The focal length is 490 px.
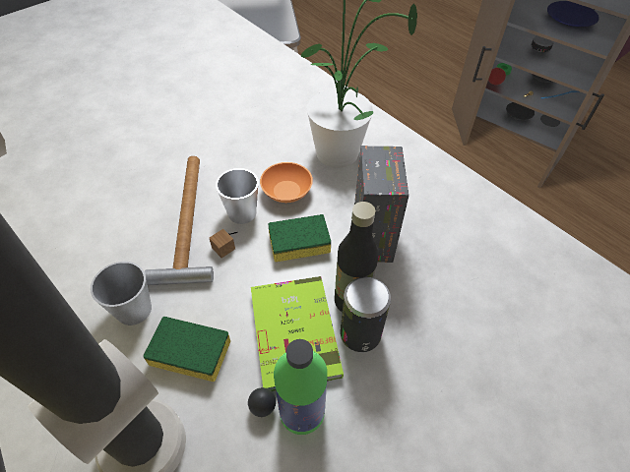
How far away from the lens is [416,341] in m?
0.771

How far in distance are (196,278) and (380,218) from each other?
32.1 centimetres

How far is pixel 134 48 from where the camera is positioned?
1.264 m

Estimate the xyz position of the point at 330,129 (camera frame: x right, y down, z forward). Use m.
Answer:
(0.028, -0.199, 0.906)

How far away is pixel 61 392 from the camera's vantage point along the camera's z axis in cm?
39.7

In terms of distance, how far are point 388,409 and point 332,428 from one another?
86 mm

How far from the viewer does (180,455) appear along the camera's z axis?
655mm

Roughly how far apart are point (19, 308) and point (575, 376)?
2.448ft

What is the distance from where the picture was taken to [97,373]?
42.8 cm

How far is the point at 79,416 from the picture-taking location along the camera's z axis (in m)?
0.456

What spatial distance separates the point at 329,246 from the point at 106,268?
36.1 centimetres

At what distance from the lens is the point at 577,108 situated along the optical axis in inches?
81.53

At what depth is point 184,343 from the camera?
2.405ft

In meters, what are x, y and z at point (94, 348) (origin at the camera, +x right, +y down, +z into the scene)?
(-0.187, 0.095, 0.417)

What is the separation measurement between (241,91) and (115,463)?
2.723ft

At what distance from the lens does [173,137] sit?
41.72 inches

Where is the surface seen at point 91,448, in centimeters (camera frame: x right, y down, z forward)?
(-22.1, 21.0, 48.5)
